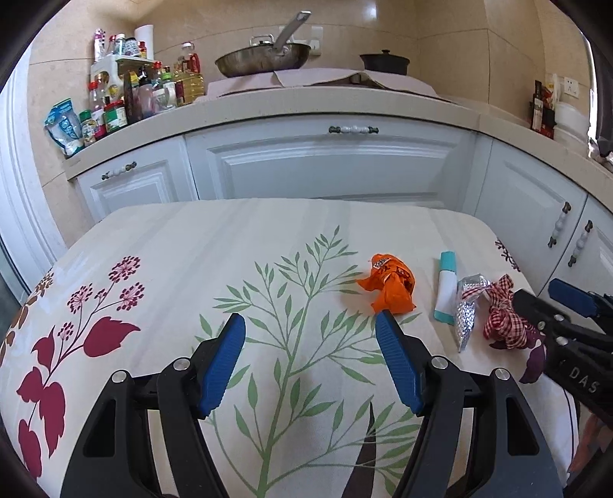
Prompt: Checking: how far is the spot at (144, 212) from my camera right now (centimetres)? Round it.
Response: 37

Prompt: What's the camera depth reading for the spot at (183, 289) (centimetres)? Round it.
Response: 21

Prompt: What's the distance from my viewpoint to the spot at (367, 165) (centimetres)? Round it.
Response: 54

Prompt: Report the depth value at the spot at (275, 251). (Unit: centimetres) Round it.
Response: 25

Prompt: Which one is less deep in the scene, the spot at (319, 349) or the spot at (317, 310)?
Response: spot at (319, 349)

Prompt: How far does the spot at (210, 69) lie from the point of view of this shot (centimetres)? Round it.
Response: 60

